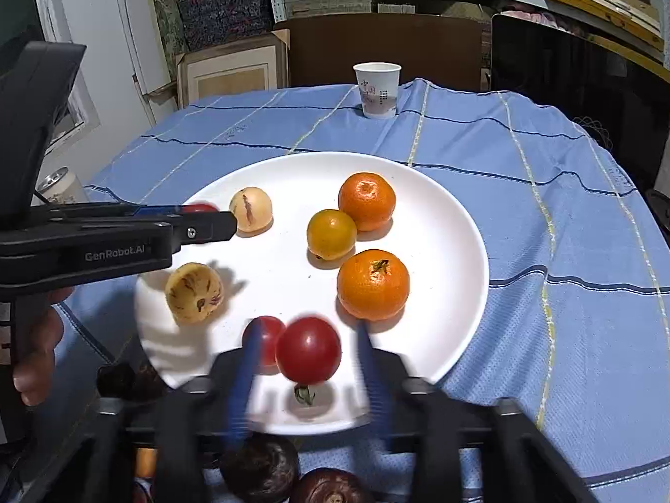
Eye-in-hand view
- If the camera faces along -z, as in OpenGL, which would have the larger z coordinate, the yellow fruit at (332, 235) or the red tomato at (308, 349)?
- the red tomato
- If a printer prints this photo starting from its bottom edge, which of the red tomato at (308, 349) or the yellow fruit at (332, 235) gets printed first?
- the red tomato
